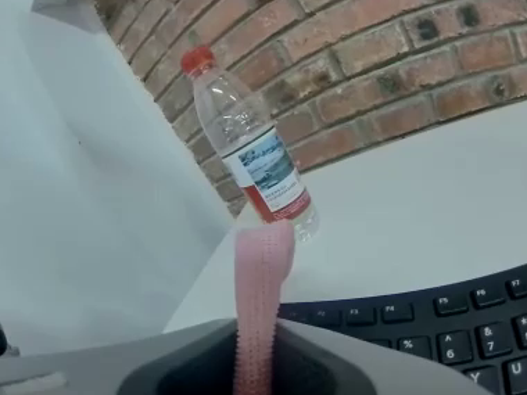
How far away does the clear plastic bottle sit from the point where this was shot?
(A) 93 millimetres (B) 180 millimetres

(B)

